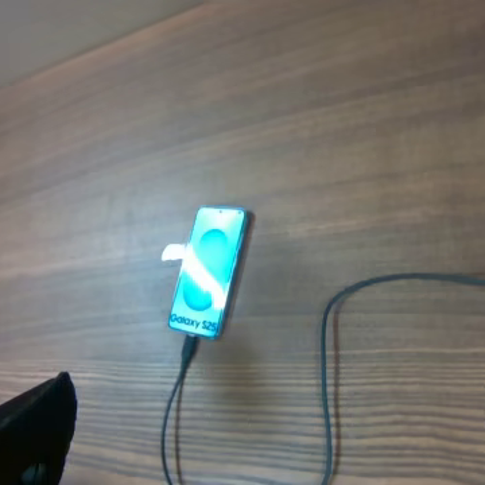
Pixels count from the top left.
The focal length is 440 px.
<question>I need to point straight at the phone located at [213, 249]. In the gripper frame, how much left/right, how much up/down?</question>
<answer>8.3 cm left, then 14.1 cm down</answer>
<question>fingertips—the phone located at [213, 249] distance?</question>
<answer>40.4 cm</answer>
